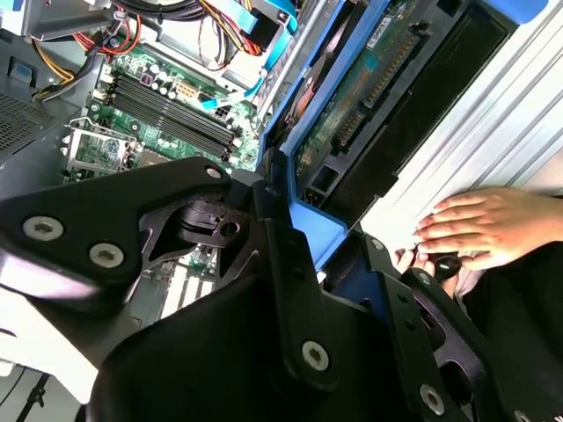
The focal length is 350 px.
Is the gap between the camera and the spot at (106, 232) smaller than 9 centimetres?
Yep.
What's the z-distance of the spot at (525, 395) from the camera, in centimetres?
The camera is 8.9 centimetres from the spot at (525, 395).
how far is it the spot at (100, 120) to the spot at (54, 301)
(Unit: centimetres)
Just about 35.7 centimetres.
